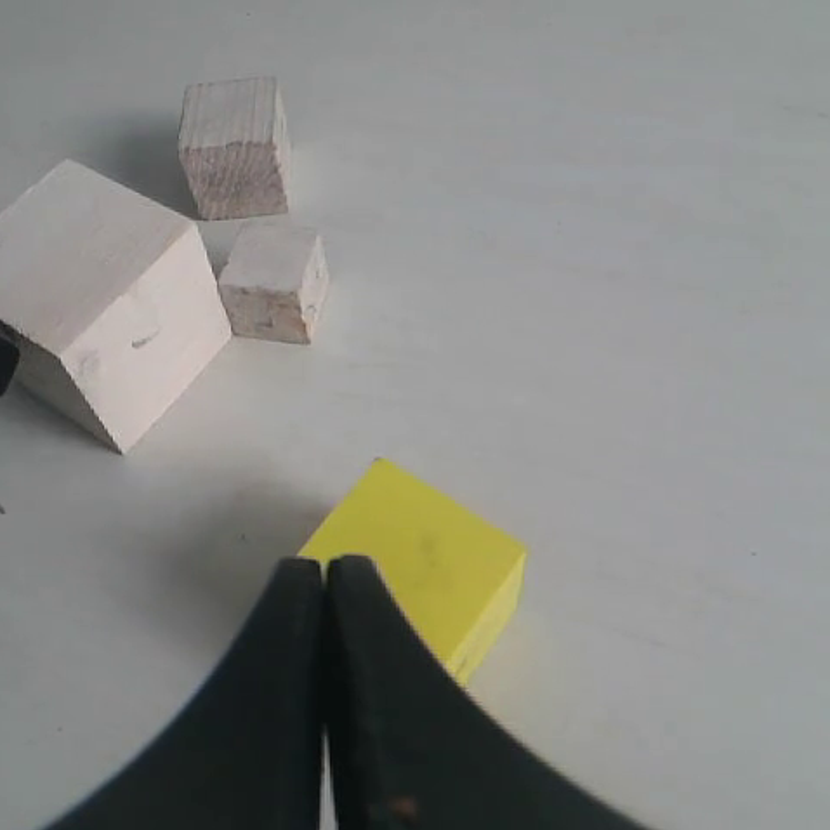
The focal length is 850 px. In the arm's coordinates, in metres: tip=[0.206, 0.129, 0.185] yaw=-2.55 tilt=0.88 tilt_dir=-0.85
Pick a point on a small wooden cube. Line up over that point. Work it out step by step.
Small wooden cube: at (98, 276)
Going straight down, the gripper lands at: (395, 771)
Offset right in the image ~ -0.108 m
Offset up in the image ~ 0.175 m
Image right, in the arm's axes = (cos(yaw), sin(yaw)) = (cos(-2.55), sin(-2.55)) = (-0.830, -0.558)
Image up, in the arm's axes = (-sin(yaw), cos(yaw)) = (0.558, -0.830)
Move = offset right * image right + offset up * image up = -0.108 * (-0.830, -0.558) + 0.175 * (0.558, -0.830) = (0.187, -0.085) m
New position = tip + move = (0.206, 0.129) + (0.187, -0.085) = (0.393, 0.044) m
Distance to move = sqrt(0.187**2 + (-0.085)**2) = 0.205 m
Already lined up (within 0.02 m)? 0.205 >= 0.02, so no
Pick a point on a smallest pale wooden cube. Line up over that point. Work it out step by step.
Smallest pale wooden cube: at (275, 282)
Going straight down, the gripper lands at: (395, 771)
Offset right in the image ~ -0.044 m
Offset up in the image ~ 0.196 m
Image right, in the arm's axes = (cos(yaw), sin(yaw)) = (cos(-2.55), sin(-2.55)) = (-0.830, -0.558)
Image up, in the arm's axes = (-sin(yaw), cos(yaw)) = (0.558, -0.830)
Move = offset right * image right + offset up * image up = -0.044 * (-0.830, -0.558) + 0.196 * (0.558, -0.830) = (0.146, -0.138) m
New position = tip + move = (0.206, 0.129) + (0.146, -0.138) = (0.352, -0.009) m
Distance to move = sqrt(0.146**2 + (-0.138)**2) = 0.201 m
Already lined up (within 0.02 m)? 0.201 >= 0.02, so no
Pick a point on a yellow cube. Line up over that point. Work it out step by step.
Yellow cube: at (452, 572)
Going straight down, the gripper lands at: (395, 771)
Offset right in the image ~ 0.023 m
Offset up in the image ~ 0.053 m
Image right, in the arm's axes = (cos(yaw), sin(yaw)) = (cos(-2.55), sin(-2.55)) = (-0.830, -0.558)
Image up, in the arm's axes = (-sin(yaw), cos(yaw)) = (0.558, -0.830)
Move = offset right * image right + offset up * image up = 0.023 * (-0.830, -0.558) + 0.053 * (0.558, -0.830) = (0.010, -0.057) m
New position = tip + move = (0.206, 0.129) + (0.010, -0.057) = (0.216, 0.072) m
Distance to move = sqrt(0.010**2 + (-0.057)**2) = 0.058 m
Already lined up (within 0.02 m)? 0.058 >= 0.02, so no
